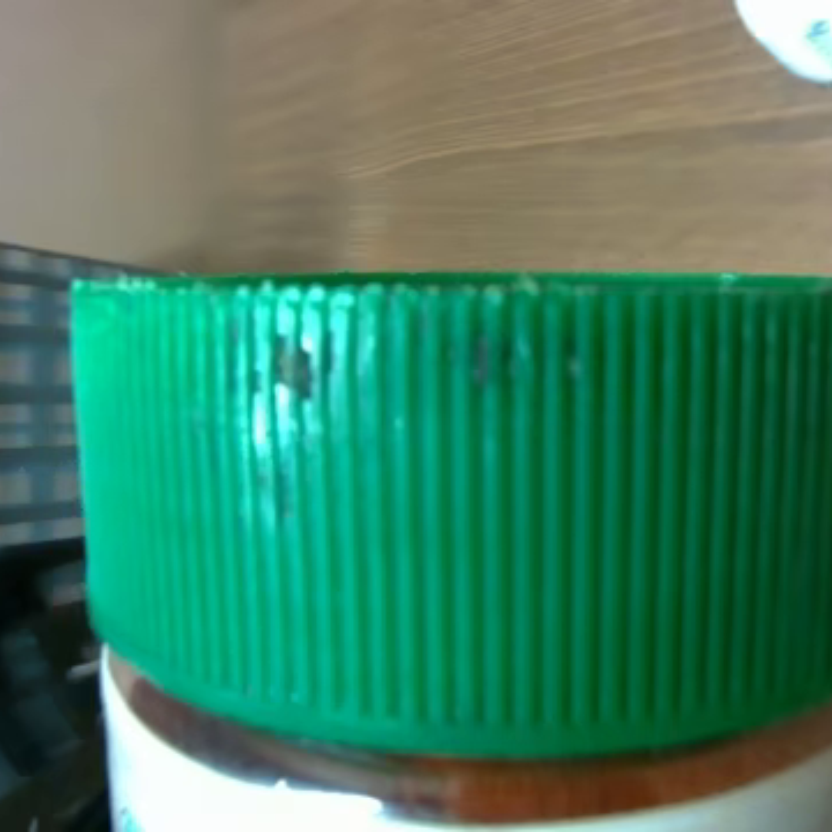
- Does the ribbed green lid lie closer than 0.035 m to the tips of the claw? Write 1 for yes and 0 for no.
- 0
